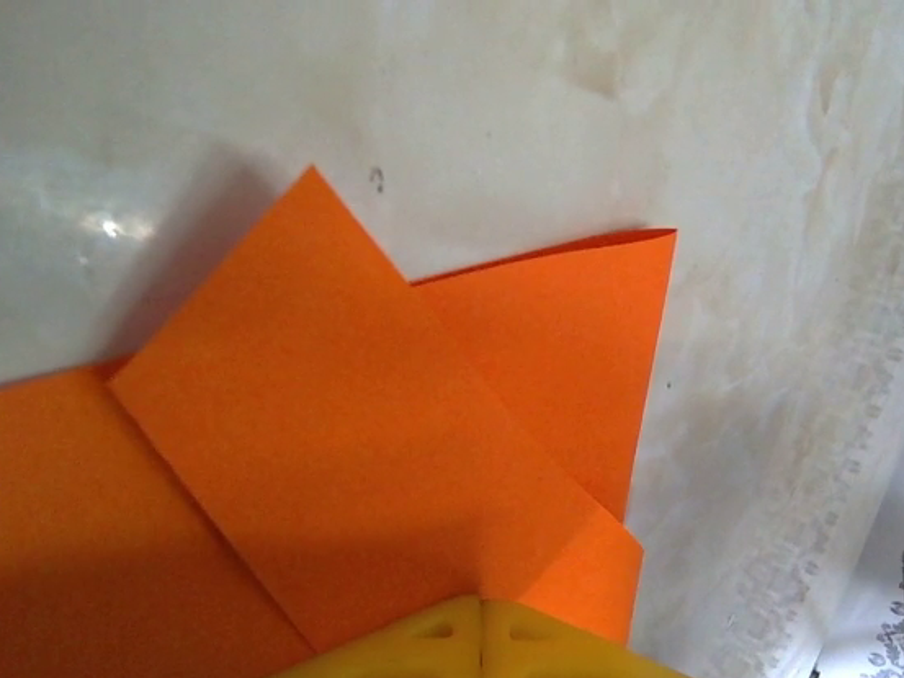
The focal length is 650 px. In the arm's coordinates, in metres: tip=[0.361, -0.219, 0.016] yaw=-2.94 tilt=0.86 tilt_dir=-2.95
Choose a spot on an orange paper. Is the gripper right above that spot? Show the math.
Orange paper: at (306, 396)
Spot straight below the gripper: (468, 624)
Offset right in the image ≈ -0.023 m
Offset up in the image ≈ 0.048 m
Image right, in the arm's axes = (cos(yaw), sin(yaw)) = (cos(-2.94), sin(-2.94)) = (-0.980, -0.200)
Image up, in the arm's axes = (-sin(yaw), cos(yaw)) = (0.200, -0.980)
Move = offset right × image right + offset up × image up = -0.023 × (-0.980, -0.200) + 0.048 × (0.200, -0.980) = (0.032, -0.042) m
Goal = tip + move = (0.361, -0.219) + (0.032, -0.042) = (0.393, -0.261) m
Length of the move = √(0.032² + (-0.042)²) = 0.053 m
Lined up (within 0.02 m)? 0.053 ≥ 0.02, so no
